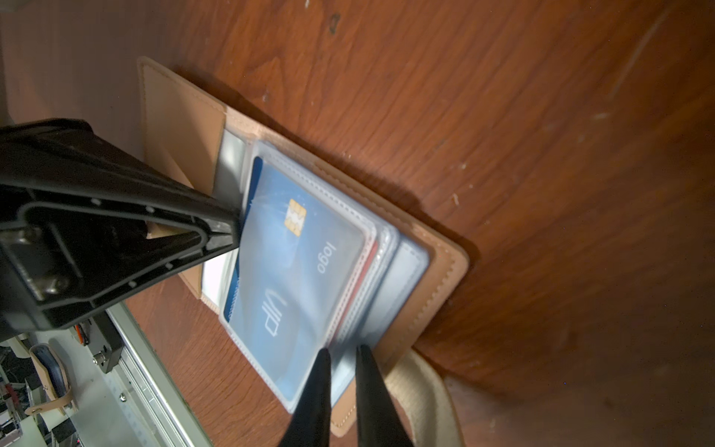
- TCP correction for the tan card holder at <184, 117>: Left 7.4 centimetres, up 7.4 centimetres.
- TCP correction for the blue VIP card: Left 1.5 centimetres, up 3.4 centimetres.
- the blue VIP card depth along approach from the jaw tips: 2.2 centimetres.
- fingertips to the tan card holder at <184, 117> along approach axis: 6.6 centimetres.
